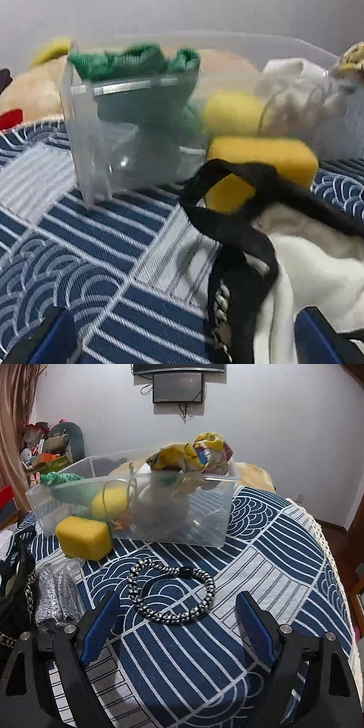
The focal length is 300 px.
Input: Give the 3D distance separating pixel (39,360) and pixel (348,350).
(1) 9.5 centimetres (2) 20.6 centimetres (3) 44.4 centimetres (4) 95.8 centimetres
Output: 1
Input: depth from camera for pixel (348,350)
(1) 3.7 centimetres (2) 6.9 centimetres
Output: 2
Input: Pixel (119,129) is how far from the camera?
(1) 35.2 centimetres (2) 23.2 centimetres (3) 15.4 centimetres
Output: 3
